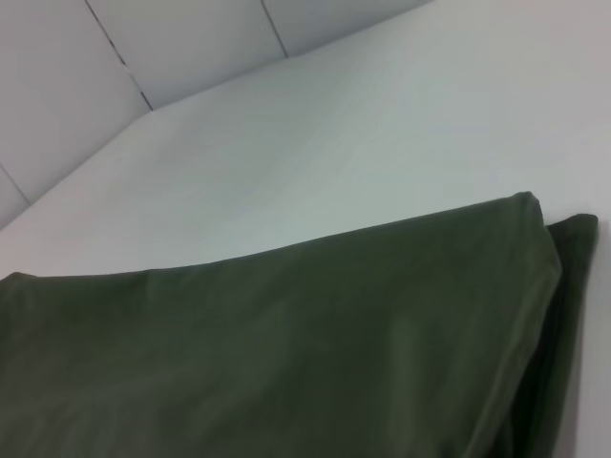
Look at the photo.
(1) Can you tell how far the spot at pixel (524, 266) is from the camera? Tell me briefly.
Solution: Roughly 0.313 meters from the viewpoint.
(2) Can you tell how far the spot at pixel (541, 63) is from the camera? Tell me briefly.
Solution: Roughly 0.551 meters from the viewpoint.
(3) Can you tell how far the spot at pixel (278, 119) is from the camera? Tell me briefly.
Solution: Roughly 0.798 meters from the viewpoint.
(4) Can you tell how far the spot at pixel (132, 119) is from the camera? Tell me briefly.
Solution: Roughly 1.260 meters from the viewpoint.
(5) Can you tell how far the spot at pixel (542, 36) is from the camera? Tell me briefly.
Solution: Roughly 0.609 meters from the viewpoint.
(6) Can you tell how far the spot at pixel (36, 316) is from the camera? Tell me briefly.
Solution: Roughly 0.553 meters from the viewpoint.
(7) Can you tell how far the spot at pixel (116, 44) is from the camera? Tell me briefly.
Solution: Maybe 1.214 meters.
